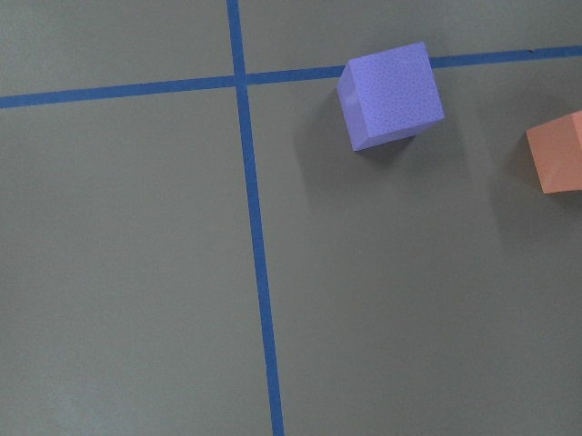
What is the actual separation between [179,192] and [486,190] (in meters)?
0.28

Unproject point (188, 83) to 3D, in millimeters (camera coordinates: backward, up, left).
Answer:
(-371, 120, 90)

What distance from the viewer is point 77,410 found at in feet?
1.19

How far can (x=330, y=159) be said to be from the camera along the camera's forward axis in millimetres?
376

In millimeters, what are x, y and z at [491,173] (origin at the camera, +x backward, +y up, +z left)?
(-383, 42, -182)

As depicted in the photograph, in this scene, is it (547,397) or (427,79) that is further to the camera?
(547,397)

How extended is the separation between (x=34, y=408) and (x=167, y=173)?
0.23m

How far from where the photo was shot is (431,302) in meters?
0.38

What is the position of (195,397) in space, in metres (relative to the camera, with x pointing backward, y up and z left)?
(-0.366, -0.154, 0.083)

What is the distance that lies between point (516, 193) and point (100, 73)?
1.267ft

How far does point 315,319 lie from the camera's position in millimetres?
373

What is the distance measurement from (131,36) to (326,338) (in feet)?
1.04

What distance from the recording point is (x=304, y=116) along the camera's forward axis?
1.232ft

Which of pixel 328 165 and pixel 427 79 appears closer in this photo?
pixel 427 79

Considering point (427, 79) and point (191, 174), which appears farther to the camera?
point (191, 174)

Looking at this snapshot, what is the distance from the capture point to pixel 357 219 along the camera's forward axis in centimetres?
37.6

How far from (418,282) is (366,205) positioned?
0.08 m

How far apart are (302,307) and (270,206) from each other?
93 mm

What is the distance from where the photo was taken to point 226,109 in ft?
1.22

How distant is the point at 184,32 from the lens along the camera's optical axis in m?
0.37

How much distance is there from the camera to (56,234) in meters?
0.36
